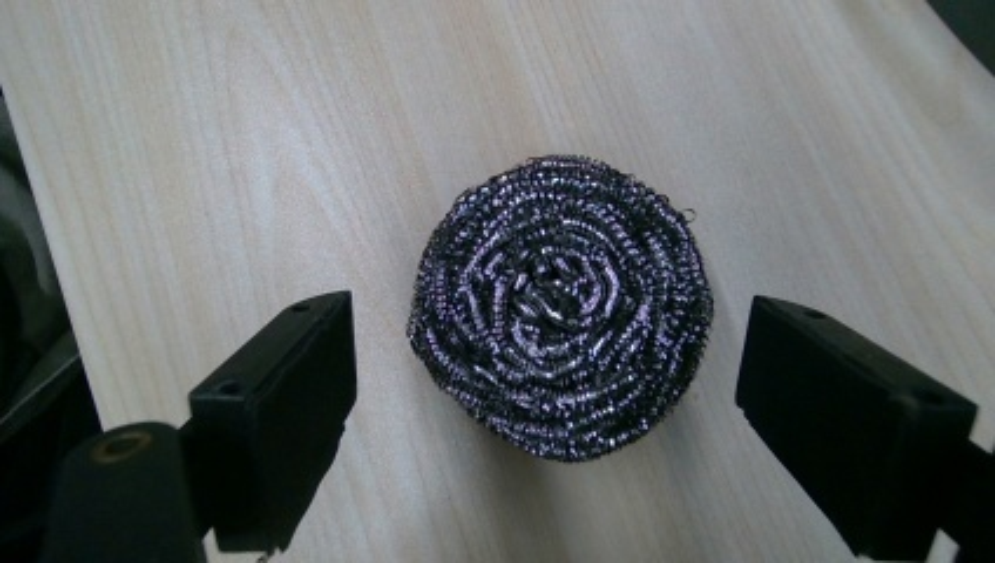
Looking at the round steel wool scourer, how wide is it? (Unit: centimeters) Return JSON.
Answer: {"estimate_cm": 5.4}
